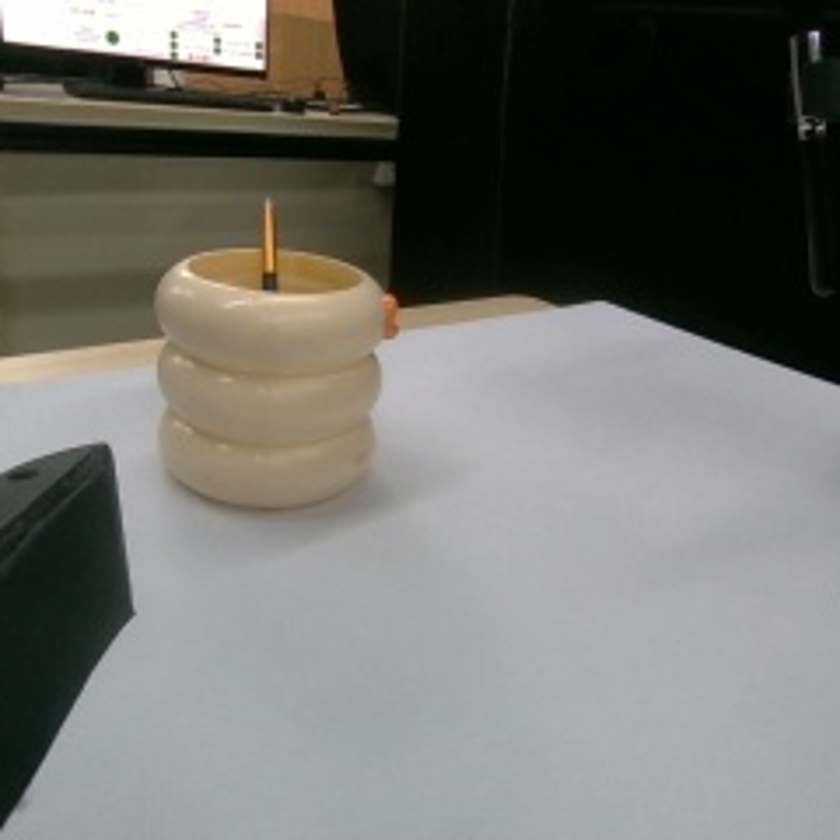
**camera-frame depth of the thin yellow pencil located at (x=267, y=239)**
36.5 cm

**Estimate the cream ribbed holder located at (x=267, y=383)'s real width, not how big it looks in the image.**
9.6 cm

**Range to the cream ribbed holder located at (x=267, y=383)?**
31.4 cm

